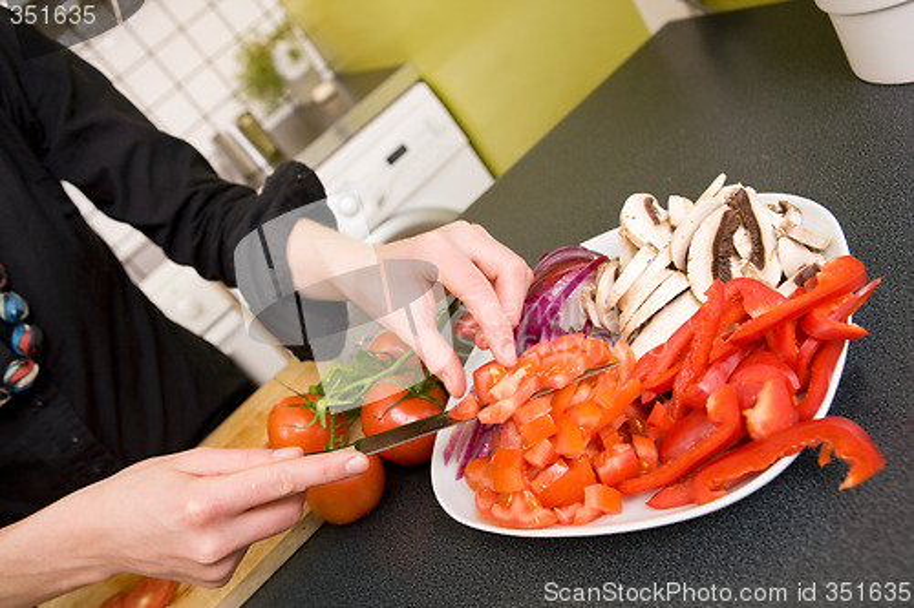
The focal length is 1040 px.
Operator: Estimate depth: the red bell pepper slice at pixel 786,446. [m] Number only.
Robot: 0.576
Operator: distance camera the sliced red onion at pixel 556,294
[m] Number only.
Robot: 0.763
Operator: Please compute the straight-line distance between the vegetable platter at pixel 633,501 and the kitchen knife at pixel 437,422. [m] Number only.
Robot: 0.136
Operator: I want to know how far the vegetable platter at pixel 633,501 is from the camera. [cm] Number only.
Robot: 64.5
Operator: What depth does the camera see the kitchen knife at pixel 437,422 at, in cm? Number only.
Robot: 68.8
